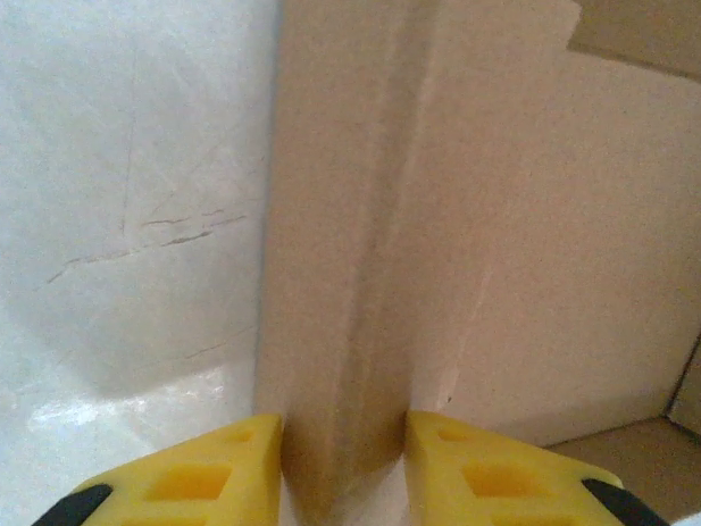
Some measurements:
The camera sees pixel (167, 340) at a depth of 10 centimeters.
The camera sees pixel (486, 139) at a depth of 8 centimeters.
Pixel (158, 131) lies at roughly 8 centimeters from the camera.
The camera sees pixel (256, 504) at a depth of 6 centimeters.
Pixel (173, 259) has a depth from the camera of 9 centimeters.
